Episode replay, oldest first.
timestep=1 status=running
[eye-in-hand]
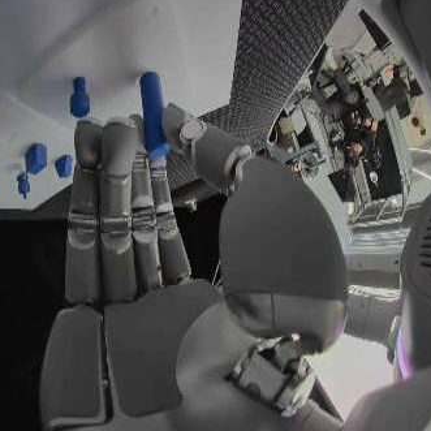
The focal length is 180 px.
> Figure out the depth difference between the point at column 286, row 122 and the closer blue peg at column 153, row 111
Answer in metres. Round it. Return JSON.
{"value_m": 1.08}
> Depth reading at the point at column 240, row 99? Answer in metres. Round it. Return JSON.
{"value_m": 0.22}
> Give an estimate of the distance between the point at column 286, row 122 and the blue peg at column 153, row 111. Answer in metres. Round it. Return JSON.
{"value_m": 1.32}
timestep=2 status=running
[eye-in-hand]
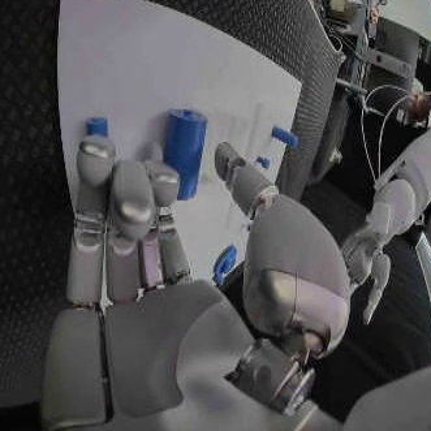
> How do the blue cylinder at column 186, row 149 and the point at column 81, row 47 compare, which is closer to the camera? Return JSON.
{"value": "point at column 81, row 47"}
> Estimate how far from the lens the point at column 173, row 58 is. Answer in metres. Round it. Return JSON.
{"value_m": 0.11}
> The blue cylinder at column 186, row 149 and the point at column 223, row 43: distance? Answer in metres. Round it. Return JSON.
{"value_m": 0.10}
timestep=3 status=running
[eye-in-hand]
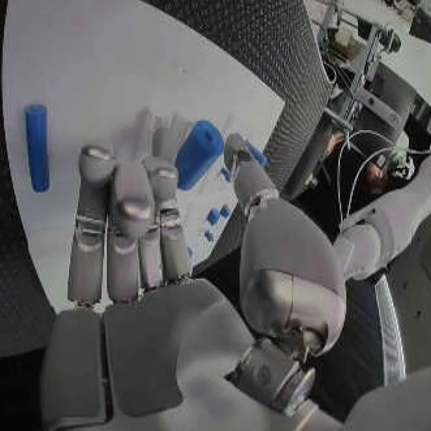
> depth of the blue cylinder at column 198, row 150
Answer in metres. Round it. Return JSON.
{"value_m": 0.15}
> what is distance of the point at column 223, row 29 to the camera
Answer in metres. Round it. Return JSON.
{"value_m": 0.13}
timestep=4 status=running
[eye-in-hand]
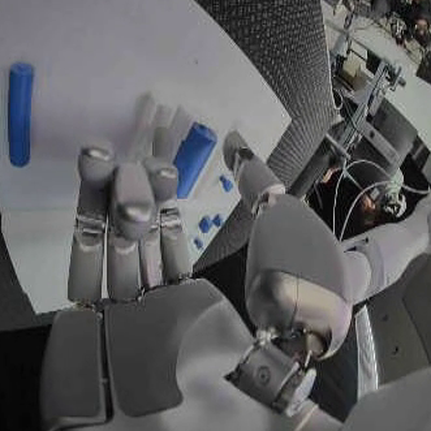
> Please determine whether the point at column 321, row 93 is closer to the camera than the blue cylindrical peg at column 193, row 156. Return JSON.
{"value": false}
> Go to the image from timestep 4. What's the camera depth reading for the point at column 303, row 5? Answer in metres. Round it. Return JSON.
{"value_m": 0.13}
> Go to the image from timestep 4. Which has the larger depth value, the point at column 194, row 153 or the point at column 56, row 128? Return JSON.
{"value": "point at column 194, row 153"}
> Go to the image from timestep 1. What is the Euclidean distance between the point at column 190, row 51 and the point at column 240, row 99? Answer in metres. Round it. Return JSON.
{"value_m": 0.13}
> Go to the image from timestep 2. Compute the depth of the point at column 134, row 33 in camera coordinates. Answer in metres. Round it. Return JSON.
{"value_m": 0.08}
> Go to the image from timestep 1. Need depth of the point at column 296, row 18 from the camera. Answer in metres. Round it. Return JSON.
{"value_m": 0.11}
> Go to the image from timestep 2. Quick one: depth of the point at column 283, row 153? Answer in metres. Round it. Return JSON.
{"value_m": 0.36}
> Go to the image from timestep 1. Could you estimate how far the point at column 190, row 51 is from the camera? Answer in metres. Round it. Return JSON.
{"value_m": 0.11}
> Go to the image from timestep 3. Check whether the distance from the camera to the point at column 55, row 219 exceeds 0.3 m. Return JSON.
{"value": false}
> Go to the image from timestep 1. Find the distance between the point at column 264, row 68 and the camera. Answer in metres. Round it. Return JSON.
{"value_m": 0.17}
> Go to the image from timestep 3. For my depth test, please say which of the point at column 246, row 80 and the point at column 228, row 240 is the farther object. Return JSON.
{"value": "point at column 228, row 240"}
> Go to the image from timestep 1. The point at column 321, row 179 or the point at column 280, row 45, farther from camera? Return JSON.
{"value": "point at column 321, row 179"}
